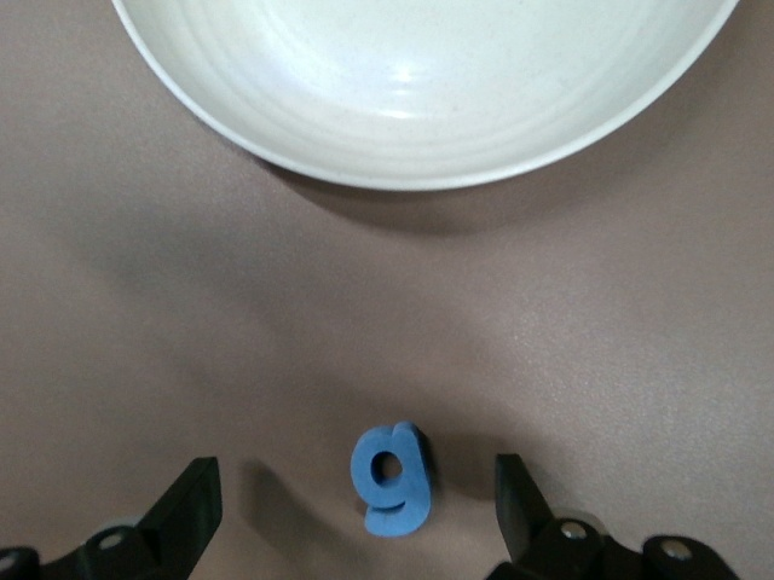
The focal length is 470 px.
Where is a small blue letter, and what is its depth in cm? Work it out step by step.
Position in the image: (399, 500)
Endpoints: (378, 427), (404, 534)
Size in pixels = sqrt((404 - 378)^2 + (534 - 427)^2) = 110 px
Actual size ≈ 3.4 cm
Depth = focal length * actual size / size in pixels = 470 * 3.4 / 110 = 14.5 cm
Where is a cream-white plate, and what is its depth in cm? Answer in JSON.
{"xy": [369, 93], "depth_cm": 15.4}
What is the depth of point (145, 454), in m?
0.163
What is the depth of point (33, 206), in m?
0.170
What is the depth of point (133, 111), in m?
0.167
